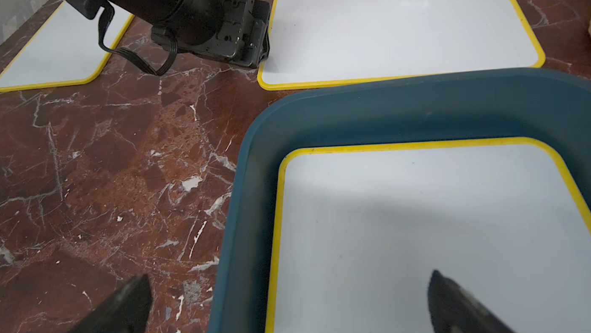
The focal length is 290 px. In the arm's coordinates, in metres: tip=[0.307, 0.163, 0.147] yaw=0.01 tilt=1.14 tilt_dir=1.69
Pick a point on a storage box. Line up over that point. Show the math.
Storage box: pixel (462, 104)
Spot straight below the gripper: (327, 326)
Offset right in the picture ≈ 0.118 m
Offset up in the picture ≈ 0.133 m
Picture right, in the arm's axes = (cos(yaw), sin(yaw)) = (cos(0.01), sin(0.01)) = (1.000, 0.010)
Picture up, in the arm's axes = (-sin(yaw), cos(yaw)) = (-0.010, 1.000)
Move = offset right * picture right + offset up * picture up = 0.118 * (1.000, 0.010) + 0.133 * (-0.010, 1.000) = (0.117, 0.134) m
New position = tip + move = (0.307, 0.163) + (0.117, 0.134) = (0.424, 0.297) m
Distance to move = sqrt(0.117^2 + 0.134^2) = 0.178 m
Lined up to begin with (within 0.02 m)? 0.178 >= 0.02, so no
